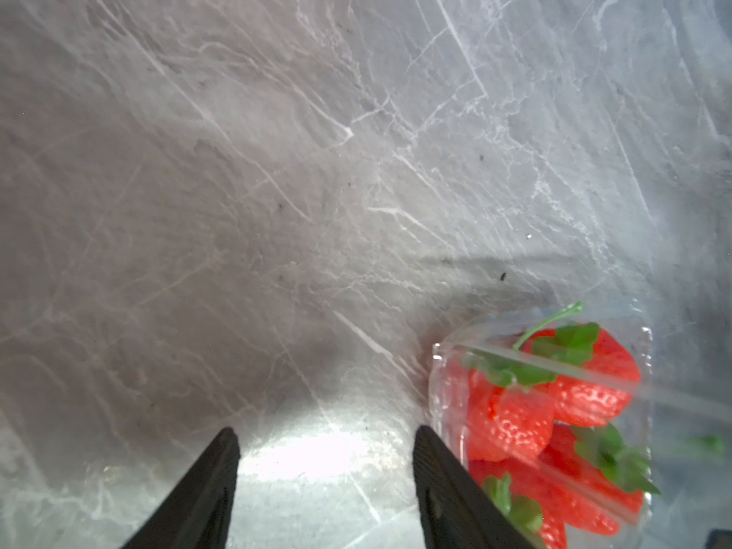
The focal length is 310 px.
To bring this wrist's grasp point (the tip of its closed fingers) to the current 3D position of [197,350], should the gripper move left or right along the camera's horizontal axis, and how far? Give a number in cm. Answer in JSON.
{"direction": "left", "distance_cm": 4.8}

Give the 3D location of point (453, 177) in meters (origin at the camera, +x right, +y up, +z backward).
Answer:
(0.038, 0.041, -0.141)

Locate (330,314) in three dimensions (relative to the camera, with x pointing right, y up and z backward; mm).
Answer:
(-15, -15, -121)

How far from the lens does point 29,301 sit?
8.2 cm

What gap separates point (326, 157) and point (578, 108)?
0.138 m

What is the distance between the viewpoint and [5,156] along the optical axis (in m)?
0.078

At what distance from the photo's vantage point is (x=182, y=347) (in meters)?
0.100

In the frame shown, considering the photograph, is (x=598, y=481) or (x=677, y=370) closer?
(x=598, y=481)

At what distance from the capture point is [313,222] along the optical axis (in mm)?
117

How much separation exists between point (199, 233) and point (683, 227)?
0.269 meters

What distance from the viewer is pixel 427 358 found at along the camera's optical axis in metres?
0.140

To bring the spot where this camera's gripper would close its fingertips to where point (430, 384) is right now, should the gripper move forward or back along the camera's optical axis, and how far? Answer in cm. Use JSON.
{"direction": "forward", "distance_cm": 4.6}

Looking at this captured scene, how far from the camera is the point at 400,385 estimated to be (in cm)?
13.5

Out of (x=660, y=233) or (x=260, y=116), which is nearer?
(x=260, y=116)

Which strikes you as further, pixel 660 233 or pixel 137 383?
pixel 660 233

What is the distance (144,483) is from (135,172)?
3.88 inches

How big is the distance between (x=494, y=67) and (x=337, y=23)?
0.076 m

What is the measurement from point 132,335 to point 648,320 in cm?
26.2

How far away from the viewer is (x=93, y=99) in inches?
3.41

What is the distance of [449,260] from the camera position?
0.142 meters

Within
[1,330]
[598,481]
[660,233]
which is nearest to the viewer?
[1,330]

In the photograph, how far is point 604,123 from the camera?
0.583ft

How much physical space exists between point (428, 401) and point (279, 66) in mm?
142

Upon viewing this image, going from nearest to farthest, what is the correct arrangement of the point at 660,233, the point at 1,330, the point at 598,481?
the point at 1,330 → the point at 598,481 → the point at 660,233

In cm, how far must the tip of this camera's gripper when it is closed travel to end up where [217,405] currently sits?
4.4

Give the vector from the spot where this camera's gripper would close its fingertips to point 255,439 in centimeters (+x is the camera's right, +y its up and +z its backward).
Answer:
(-3.0, -0.9, -1.6)

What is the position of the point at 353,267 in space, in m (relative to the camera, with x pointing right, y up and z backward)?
(-0.006, 0.003, -0.124)
